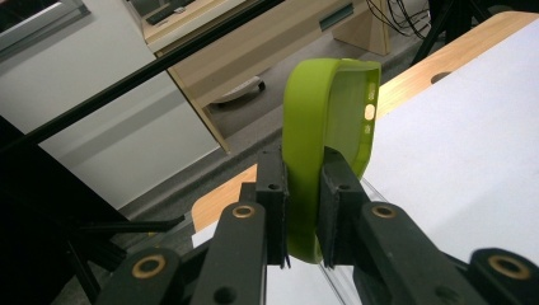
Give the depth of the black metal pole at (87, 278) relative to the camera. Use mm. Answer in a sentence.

From where the picture was taken, the black metal pole at (87, 278) is about 1142 mm away.

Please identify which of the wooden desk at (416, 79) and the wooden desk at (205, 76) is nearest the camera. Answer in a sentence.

When the wooden desk at (416, 79) and the wooden desk at (205, 76) are compared by distance to the camera, the closer is the wooden desk at (416, 79).

